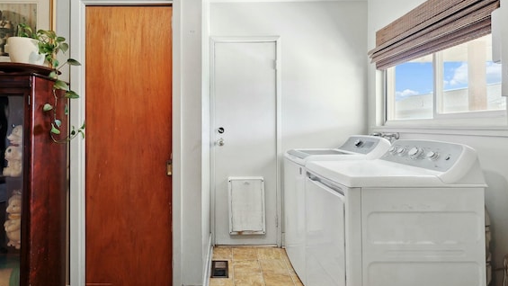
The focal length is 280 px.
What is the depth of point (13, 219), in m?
1.577
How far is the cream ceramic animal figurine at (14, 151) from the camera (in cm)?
159.4
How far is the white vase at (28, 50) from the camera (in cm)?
161.4
